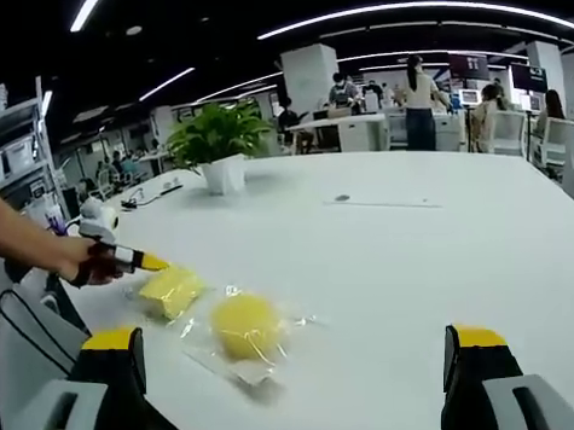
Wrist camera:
Estimate depth: point (193, 108). Round it.
5.8 meters
I want to know how far point (458, 56) is from the camera. Round it.
2.2 meters
At what distance from the camera does point (366, 259) appear? Round it.
0.4 meters
Point (251, 321) vs point (481, 149): is the first one nearer the camera? Reply YES or NO.
YES
Order point (185, 366) and point (301, 22) by distance to the camera: which is closest?
point (185, 366)
